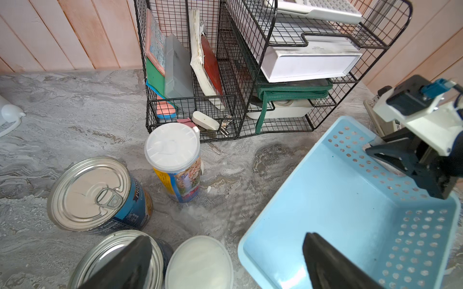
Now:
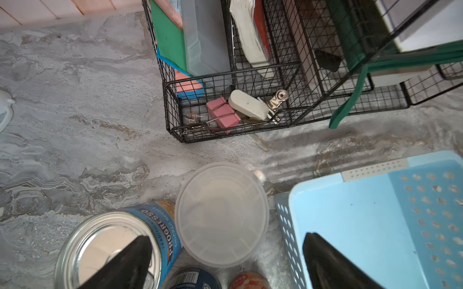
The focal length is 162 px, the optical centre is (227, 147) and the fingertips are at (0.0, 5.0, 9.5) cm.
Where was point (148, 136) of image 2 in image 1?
[130, 142]
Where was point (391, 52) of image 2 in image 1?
[264, 82]
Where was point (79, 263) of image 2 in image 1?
[68, 189]
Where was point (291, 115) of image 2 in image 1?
[236, 131]
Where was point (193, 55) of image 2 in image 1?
[169, 87]
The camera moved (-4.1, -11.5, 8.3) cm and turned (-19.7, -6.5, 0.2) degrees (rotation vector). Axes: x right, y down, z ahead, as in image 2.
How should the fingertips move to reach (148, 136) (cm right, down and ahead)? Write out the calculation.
Match in image 1: (130, 142)
Lens distortion: small
Corrected for the turn = (130, 142) rotated by (19.7, 6.5, -0.2) degrees = (148, 86)
Shift in y = 86 - 136 = -50 px
Pixels from centre = 86 - 147 = -61 px
Depth = (focal length · move down - pixels from centre · move ahead) / shift = (162 · (-11.5) - (-61) · 8.3) / (-50) = (-1863 - (-506.3)) / (-50) = -1356.7 / (-50) = 27.1 cm
Right of the camera = (x - centre x) · depth / focal length = (148 - 227) · 27.1 / 162 = -13.2 cm
Down from the camera = (y - centre y) · depth / focal length = (136 - 147) · 27.1 / 162 = -1.8 cm
Offset = (right, down, depth) - fingertips = (-13.2, -1.8, 27.1) - (0.0, 5.0, 9.5) = (-13.2, -6.8, 17.6) cm
Between the fingers? no
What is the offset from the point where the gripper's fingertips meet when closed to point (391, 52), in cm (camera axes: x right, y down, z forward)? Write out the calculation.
Match in image 1: (264, 82)
Lens distortion: small
Corrected for the turn = (264, 82) rotated by (19.7, 6.5, -0.2) degrees = (296, -2)
Shift in x = 296 - 391 = -95 px
Pixels from centre = 296 - 227 = 69 px
Depth = (focal length · move right - pixels from centre · move ahead) / shift = (162 · (-4.1) - 69 · 8.3) / (-95) = (-664.2 - 572.7) / (-95) = -1236.9 / (-95) = 13.0 cm
Right of the camera ≈ 13.2 cm
Down from the camera ≈ -7.1 cm
Offset = (right, down, depth) - fingertips = (13.2, -7.1, 13.0) - (0.0, 5.0, 9.5) = (13.2, -12.1, 3.5) cm
Between the fingers? no
